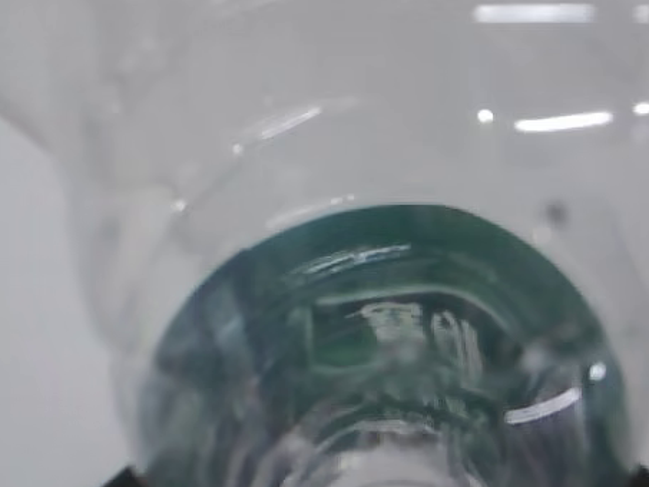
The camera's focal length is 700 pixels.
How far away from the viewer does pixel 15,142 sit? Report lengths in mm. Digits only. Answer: 510
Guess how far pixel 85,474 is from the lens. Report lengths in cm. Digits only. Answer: 33.4
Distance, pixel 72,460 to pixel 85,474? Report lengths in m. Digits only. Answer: 0.009
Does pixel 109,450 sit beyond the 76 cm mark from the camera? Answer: No.
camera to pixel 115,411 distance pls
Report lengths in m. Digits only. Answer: 0.371
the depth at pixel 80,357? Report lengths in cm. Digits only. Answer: 38.9
